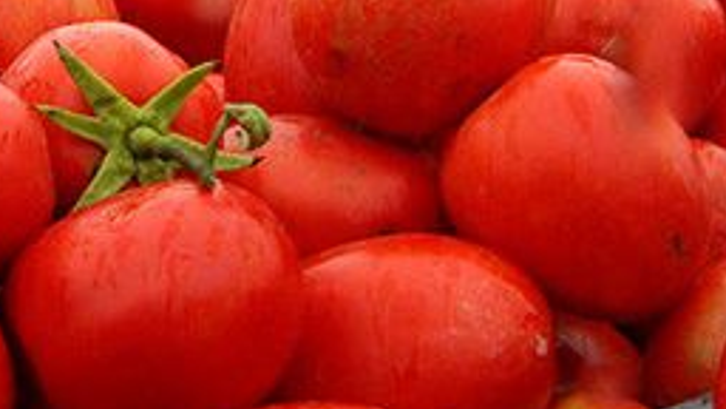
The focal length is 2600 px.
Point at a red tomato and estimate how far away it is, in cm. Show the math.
Pixel: (151, 316)
Edge pixels: (38, 401), (279, 225)
Size in the image = √((279 − 38)² + (401 − 225)²) = 298 px
Real size ≈ 6.8 cm
Depth = focal length × real size / size in the image = 2600 × 6.8 / 298 = 59.3 cm
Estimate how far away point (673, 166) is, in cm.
65.6
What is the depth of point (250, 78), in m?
0.744
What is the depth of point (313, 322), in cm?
62.8
